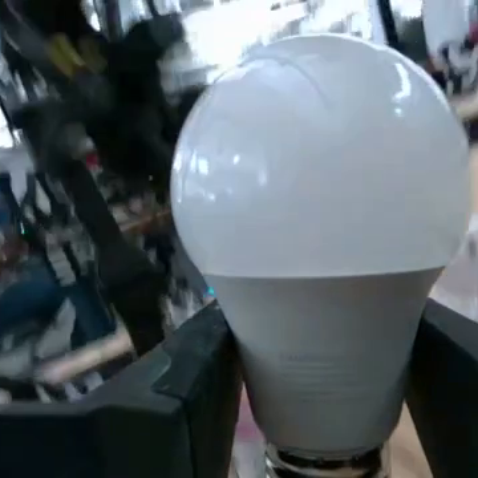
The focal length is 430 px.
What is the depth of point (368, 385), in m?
0.080
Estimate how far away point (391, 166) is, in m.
0.067
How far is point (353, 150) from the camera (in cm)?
6.6
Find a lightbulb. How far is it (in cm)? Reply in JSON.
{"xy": [323, 206], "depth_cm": 6.7}
